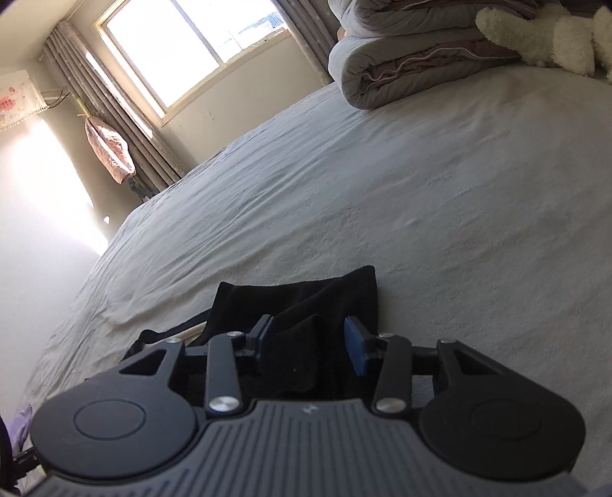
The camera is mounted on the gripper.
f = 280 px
- please estimate depth for the point at (536,369)
Measure in cm.
- 9.2 cm
- Looking at this photo, would you say the point at (439,99) is nearer to the camera than the point at (290,33)? (Y/N)
- Y
- What's the z-distance of the point at (174,381) from the camera in cm?
- 6.8 cm
- Estimate depth: the point at (295,388). Measure in cm.
- 13.9 cm
- Could you estimate how far the point at (116,348) is from the camera in cm?
- 35.2 cm
- depth from camera for the point at (171,46)
Measure in cm.
- 175.4 cm
- Roughly how far is the point at (290,33) from the point at (536,369) in the actual scene in cm?
- 240.2 cm
